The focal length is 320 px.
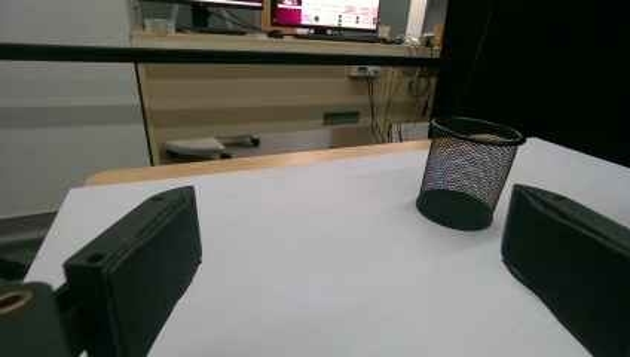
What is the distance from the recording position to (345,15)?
69.22 inches

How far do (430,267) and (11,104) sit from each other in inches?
55.67

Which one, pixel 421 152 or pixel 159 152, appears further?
pixel 159 152

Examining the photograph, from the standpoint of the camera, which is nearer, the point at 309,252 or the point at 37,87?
the point at 309,252

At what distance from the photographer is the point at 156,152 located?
4.403 ft

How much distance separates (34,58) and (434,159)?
40.60 inches

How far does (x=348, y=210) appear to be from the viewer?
0.354 meters

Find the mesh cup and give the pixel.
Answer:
(467, 174)

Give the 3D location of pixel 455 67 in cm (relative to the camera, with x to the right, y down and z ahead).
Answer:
(63.1, -50.0, 144.8)

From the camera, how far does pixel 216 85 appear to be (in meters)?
1.352

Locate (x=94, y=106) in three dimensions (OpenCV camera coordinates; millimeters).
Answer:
(-811, -265, 1173)

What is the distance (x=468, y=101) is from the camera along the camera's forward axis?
1483mm

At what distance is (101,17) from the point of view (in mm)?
1089

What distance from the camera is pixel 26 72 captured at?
3.479 ft

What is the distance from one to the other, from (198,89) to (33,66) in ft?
1.723

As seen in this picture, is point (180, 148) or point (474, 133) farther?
point (180, 148)

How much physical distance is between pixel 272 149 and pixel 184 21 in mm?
907

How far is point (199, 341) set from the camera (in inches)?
7.80
